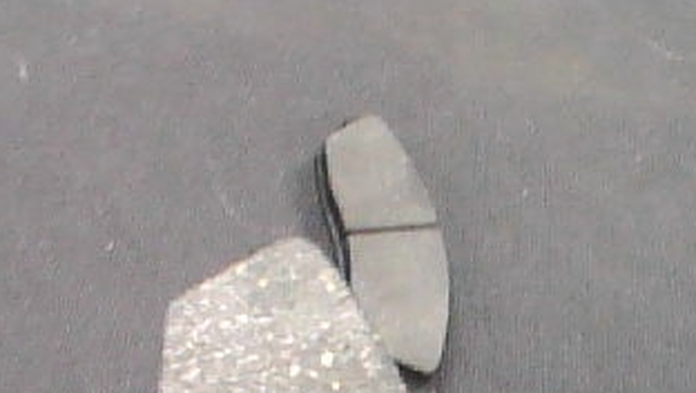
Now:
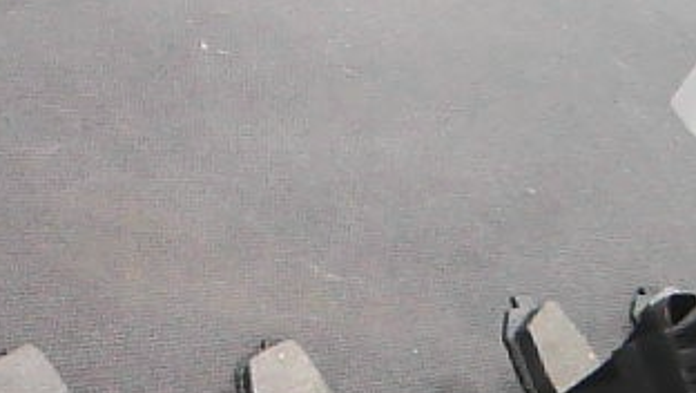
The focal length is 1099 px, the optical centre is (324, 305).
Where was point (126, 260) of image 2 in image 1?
[458, 36]
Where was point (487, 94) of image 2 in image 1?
out of view
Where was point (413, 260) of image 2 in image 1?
out of view
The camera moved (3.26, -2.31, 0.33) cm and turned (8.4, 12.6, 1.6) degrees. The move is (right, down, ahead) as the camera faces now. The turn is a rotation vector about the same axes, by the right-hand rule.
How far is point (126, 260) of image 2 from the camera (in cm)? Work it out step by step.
Same point in image 1: (458, 36)
Lens distortion: small
Without the rotation = (458, 36) rotated by (-8.4, -12.6, -1.6) degrees = (209, 203)
Disparity in x = 209 − 126 = 83 px
Pixels from centre = 209 − 324 = -115 px
Depth = (focal length × move right − pixels from centre × move ahead) ÷ disparity = (1099 × 3.26 − (-115) × 0.33) ÷ 83 = (3582.74 − (-37.95)) ÷ 83 = 3620.69 ÷ 83 = 43.6 cm
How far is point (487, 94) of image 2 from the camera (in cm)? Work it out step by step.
Same point in image 1: out of view, so can't triangulate
Depth ≈ 59.8 cm
